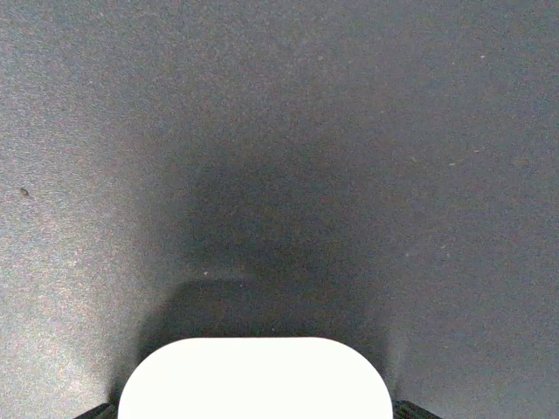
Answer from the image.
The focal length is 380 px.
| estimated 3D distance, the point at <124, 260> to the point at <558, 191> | 0.114 m. |
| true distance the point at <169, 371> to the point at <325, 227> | 0.052 m. |
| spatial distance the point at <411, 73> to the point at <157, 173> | 0.066 m. |
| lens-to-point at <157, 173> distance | 0.092 m. |
